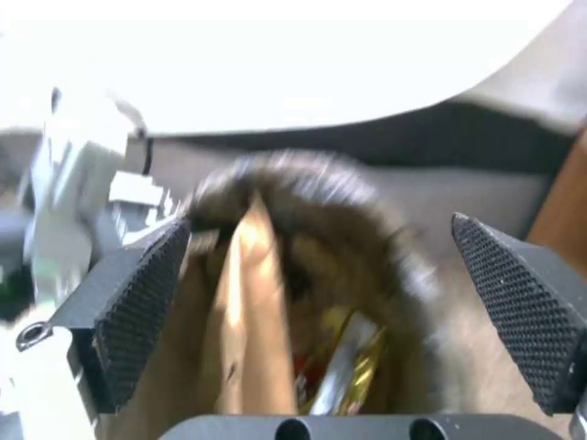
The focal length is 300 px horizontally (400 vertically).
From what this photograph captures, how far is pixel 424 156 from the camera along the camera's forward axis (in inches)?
25.67

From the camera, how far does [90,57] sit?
28.35 inches

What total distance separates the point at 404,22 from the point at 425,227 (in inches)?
16.34

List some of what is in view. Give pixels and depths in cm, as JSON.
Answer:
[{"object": "yellow wrapper", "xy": [348, 366], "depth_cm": 36.6}]

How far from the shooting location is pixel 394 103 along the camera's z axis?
52.3 centimetres

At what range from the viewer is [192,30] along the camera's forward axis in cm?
59.8

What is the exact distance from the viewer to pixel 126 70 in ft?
2.310

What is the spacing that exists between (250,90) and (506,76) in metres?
0.470

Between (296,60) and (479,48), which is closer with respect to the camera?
(479,48)

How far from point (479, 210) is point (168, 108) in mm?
768

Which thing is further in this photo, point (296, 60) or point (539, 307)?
point (296, 60)

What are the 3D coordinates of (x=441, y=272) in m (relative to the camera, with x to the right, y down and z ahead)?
(0.374, 0.103, 0.763)

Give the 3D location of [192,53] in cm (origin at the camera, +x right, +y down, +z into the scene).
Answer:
(-21.6, -26.0, 62.2)

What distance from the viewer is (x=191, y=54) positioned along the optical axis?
2.045 feet

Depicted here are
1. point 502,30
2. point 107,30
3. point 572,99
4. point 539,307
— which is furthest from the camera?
point 107,30

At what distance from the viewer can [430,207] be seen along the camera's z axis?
72.1 cm

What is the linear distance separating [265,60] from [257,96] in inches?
2.66

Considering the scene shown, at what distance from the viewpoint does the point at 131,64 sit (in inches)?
27.20
